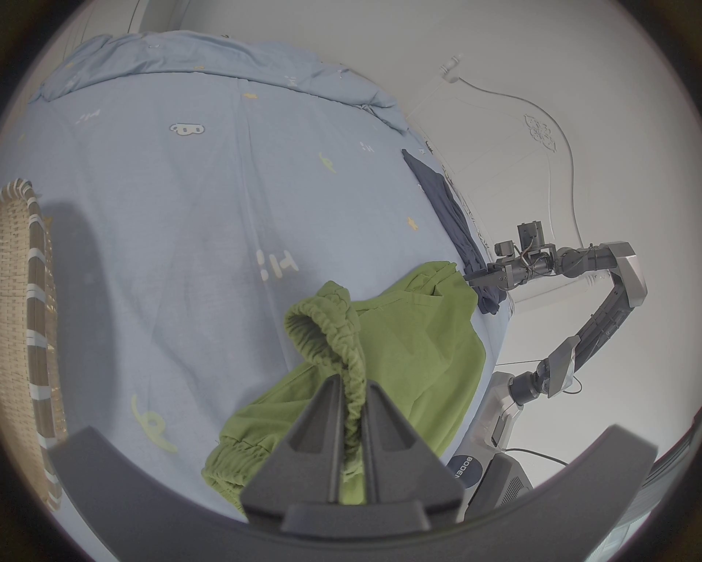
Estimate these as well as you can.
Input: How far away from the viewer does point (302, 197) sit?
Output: 244 mm
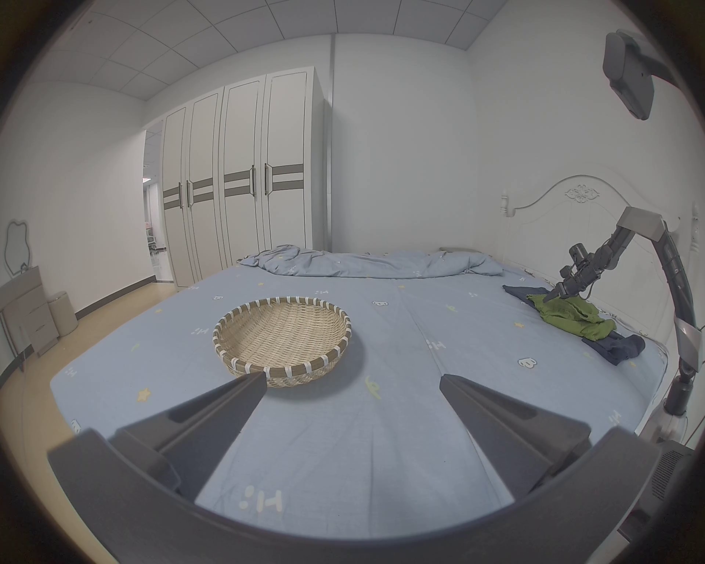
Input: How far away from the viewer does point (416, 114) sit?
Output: 1425 mm
